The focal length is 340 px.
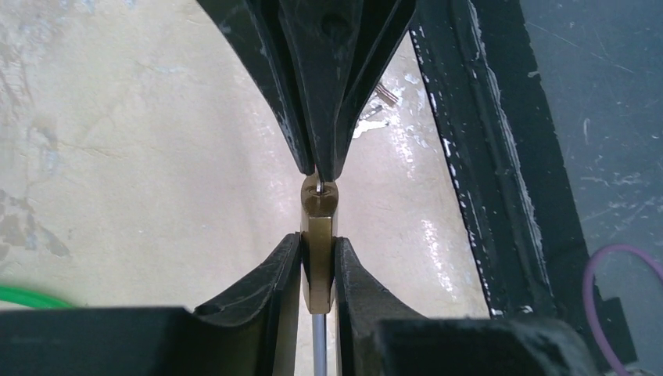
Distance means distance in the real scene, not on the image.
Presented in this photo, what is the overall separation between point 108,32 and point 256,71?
29.8cm

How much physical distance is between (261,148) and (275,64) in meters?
0.223

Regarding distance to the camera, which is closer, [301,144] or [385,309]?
[385,309]

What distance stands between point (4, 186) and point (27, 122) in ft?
0.199

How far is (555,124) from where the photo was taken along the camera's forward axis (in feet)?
1.077

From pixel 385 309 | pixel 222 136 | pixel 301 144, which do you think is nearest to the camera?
pixel 385 309

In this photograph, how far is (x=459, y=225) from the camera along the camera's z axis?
1.077ft

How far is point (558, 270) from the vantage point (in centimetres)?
32.6

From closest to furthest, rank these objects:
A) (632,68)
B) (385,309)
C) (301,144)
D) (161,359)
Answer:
(161,359) < (385,309) < (301,144) < (632,68)

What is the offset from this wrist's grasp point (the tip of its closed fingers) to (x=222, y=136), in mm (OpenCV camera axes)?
(-99, -75, 166)

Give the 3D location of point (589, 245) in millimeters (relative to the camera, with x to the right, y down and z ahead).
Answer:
(250, 54, 328)

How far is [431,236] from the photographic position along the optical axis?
326mm

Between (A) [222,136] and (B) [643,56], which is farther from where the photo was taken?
(B) [643,56]

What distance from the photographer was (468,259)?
1.077 feet

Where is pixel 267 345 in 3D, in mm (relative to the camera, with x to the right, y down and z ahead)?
(-13, 29, 62)

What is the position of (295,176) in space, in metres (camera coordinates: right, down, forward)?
(-0.039, -0.013, 0.318)

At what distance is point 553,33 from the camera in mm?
330

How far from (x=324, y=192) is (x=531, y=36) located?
31.1cm

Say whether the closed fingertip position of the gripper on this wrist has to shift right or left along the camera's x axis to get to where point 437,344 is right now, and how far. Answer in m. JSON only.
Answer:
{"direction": "right", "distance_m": 0.018}

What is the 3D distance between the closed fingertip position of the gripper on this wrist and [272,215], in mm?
176

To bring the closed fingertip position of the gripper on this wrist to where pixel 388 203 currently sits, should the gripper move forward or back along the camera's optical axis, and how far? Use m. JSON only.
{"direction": "forward", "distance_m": 0.176}

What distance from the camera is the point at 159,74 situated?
31.1 cm

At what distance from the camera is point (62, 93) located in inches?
12.01

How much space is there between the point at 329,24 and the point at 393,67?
10.38 inches

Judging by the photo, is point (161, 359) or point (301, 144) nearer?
point (161, 359)

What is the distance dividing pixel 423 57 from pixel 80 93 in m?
0.324

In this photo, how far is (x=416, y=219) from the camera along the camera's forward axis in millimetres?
325
